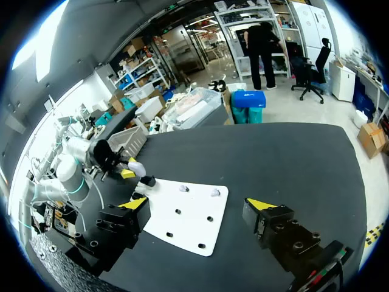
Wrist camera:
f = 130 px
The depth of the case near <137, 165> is 31.2 centimeters.
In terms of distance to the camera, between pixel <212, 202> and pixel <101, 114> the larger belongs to pixel <101, 114>.
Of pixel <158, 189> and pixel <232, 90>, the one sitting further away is pixel <232, 90>.
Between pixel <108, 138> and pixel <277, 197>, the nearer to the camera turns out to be pixel <277, 197>.
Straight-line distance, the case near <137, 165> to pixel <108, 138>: 115.0 centimeters.
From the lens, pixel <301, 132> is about 28.1 centimeters away.
